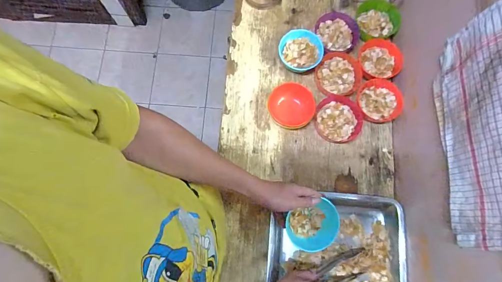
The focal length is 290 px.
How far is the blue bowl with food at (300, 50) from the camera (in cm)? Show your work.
Edge pixels: (277, 50), (324, 50)
Physical span ≈ 12.2 cm
Span in the image = 324 - 277 = 47 px
Depth = focal length · physical span / span in the image = 290 · 12.2 / 47 = 75.3 cm
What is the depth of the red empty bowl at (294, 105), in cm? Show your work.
Edge pixels: (267, 105), (315, 105)
Physical span ≈ 12.3 cm
Span in the image = 315 - 267 = 48 px
Depth = focal length · physical span / span in the image = 290 · 12.3 / 48 = 74.3 cm
